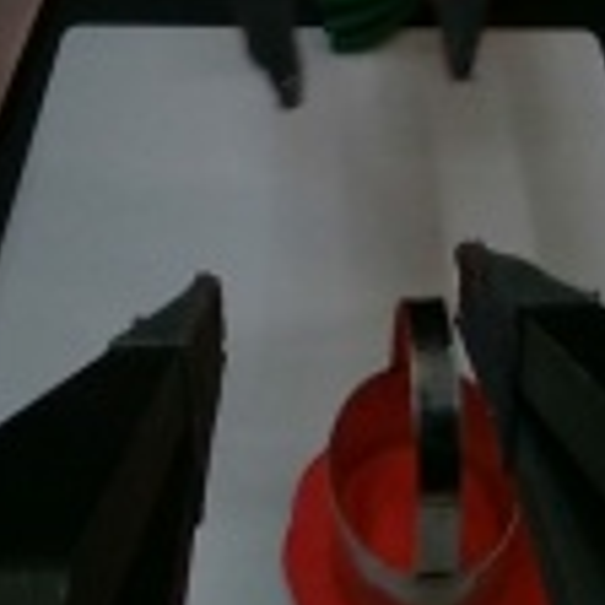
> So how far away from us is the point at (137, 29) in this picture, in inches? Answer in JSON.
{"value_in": 16.2}
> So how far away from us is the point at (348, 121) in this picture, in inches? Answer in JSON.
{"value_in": 14.6}
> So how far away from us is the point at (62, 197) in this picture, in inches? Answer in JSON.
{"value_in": 13.9}
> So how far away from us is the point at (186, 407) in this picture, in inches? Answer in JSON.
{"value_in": 4.6}
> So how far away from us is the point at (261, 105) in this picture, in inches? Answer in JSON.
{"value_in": 14.9}
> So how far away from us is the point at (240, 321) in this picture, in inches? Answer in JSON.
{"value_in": 12.4}
